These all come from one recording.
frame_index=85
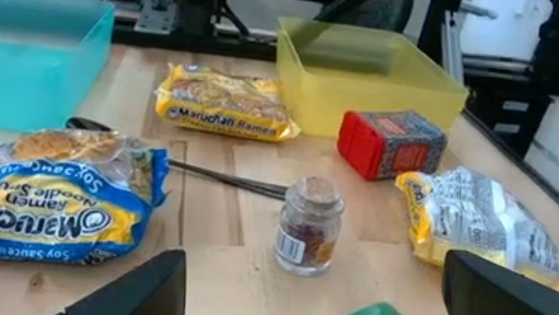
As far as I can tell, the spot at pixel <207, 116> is 470 mm from the camera.
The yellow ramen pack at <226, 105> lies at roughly 475 mm from the camera.
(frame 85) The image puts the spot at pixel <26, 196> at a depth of 298 mm.
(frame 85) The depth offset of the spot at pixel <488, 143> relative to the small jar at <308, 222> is 281 mm.
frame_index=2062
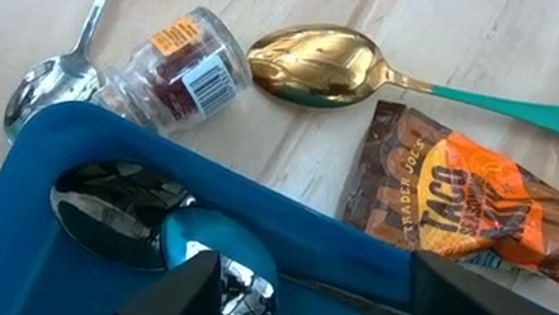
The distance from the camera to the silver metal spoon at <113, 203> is 180 mm.
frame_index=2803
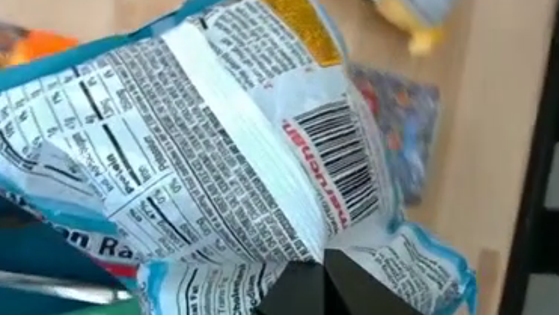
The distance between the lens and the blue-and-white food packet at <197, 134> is 104 mm.
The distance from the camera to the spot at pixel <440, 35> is 284 mm.
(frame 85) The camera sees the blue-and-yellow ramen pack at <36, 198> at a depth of 300 mm.
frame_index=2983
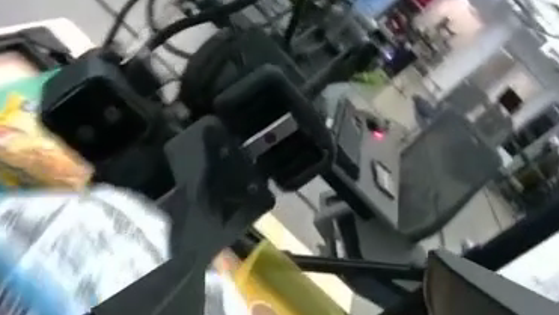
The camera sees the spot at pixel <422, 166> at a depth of 2197 mm.
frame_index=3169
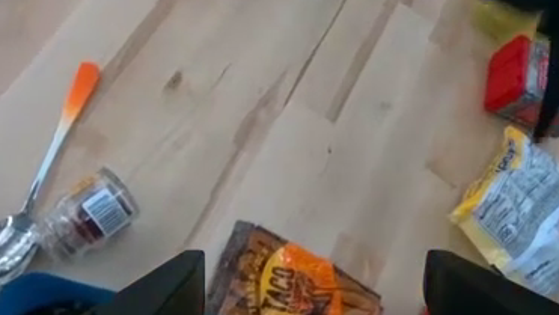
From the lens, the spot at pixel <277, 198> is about 376 mm away.
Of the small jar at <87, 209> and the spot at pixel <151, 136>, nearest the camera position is the small jar at <87, 209>.
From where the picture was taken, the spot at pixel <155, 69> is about 379 mm away.
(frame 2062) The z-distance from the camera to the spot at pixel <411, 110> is 249 mm.
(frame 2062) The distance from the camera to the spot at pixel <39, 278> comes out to 210 mm.
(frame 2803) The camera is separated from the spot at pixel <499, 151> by 322 mm.
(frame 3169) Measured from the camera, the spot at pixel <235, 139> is 381 mm away.
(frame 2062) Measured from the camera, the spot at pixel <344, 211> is 237 mm away.
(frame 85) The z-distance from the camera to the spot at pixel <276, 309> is 293 mm.
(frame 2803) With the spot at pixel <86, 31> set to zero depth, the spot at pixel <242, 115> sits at -142 mm.
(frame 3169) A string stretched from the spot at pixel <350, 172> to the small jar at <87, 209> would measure 206 mm.
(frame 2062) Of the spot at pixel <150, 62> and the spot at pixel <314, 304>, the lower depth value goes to the spot at pixel <150, 62>.
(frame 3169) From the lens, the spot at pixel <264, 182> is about 377 mm away.
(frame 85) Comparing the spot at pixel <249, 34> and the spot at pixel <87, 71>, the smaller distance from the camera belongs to the spot at pixel <87, 71>.
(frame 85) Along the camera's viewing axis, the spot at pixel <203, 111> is 469 mm out.
